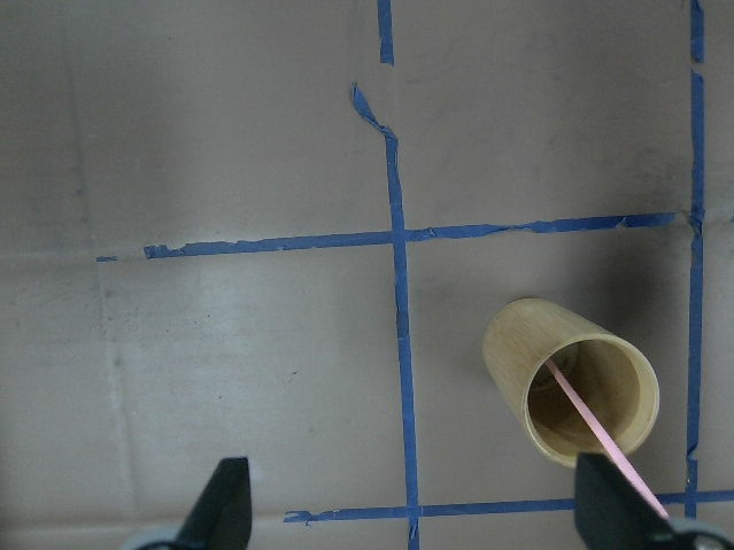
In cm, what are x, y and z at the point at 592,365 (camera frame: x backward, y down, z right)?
(-39.4, 6.8, 16.8)

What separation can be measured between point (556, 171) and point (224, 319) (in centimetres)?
29.4

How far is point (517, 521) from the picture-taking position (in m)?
0.46

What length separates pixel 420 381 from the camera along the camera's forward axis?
1.454ft

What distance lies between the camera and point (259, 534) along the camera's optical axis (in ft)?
1.54

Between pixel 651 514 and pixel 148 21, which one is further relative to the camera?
pixel 148 21

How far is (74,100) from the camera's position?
1.392ft

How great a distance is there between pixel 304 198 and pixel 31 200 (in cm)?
22.5

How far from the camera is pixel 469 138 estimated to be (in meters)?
0.41

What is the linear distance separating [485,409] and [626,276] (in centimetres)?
15.8

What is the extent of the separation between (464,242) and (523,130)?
0.10m

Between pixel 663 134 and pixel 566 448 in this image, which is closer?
pixel 566 448

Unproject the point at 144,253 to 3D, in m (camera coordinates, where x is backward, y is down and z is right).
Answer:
(-0.438, -0.018, -0.183)

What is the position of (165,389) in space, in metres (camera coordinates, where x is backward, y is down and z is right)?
(-0.454, 0.098, -0.171)

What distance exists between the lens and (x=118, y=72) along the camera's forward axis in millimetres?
419

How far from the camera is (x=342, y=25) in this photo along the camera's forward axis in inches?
16.03

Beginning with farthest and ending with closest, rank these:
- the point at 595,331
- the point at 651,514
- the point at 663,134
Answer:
the point at 663,134, the point at 595,331, the point at 651,514

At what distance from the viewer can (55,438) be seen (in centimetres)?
46.4

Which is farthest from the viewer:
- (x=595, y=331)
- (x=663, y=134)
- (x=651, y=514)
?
(x=663, y=134)

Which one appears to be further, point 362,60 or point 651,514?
point 362,60

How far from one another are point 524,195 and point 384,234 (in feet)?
0.38

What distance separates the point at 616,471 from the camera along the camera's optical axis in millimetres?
132

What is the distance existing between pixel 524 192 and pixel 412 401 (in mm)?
194
